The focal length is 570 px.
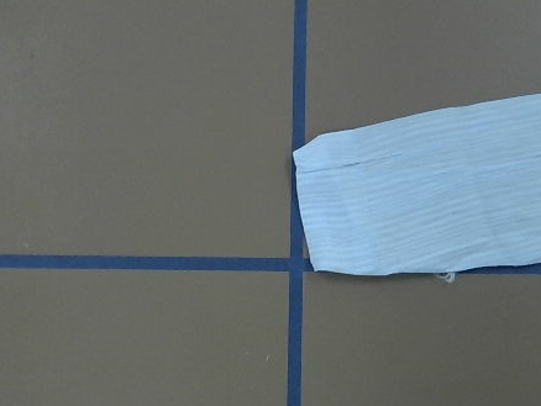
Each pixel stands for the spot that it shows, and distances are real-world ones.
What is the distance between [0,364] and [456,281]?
337 mm

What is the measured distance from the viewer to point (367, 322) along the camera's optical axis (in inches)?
16.21

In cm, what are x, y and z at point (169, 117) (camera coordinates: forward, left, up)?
(44.5, 7.7, 6.5)

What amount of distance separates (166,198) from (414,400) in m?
0.234

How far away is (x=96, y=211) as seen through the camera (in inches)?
17.10

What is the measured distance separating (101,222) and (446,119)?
27.1cm

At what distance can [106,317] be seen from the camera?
16.55 inches

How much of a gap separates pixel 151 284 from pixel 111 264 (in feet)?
0.108

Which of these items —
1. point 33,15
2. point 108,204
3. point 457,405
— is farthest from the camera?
point 33,15

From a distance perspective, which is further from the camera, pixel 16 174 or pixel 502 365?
pixel 16 174

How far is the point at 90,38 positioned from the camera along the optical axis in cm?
45.9

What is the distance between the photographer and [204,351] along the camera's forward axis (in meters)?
0.413

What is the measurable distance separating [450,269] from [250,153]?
17.2 cm

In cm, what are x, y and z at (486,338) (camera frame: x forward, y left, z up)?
(40.6, -15.6, -9.8)

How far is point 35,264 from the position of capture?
16.89 inches

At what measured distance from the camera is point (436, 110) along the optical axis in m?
0.437

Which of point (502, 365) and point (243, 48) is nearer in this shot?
point (502, 365)

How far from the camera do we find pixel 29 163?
1.454 ft

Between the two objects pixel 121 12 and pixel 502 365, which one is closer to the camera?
pixel 502 365

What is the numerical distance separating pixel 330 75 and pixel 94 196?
20.1 centimetres

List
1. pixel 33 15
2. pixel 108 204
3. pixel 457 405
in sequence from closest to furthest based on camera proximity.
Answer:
pixel 457 405, pixel 108 204, pixel 33 15

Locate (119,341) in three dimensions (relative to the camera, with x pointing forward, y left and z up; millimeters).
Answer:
(417, 110, -100)

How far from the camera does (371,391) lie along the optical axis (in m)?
0.403
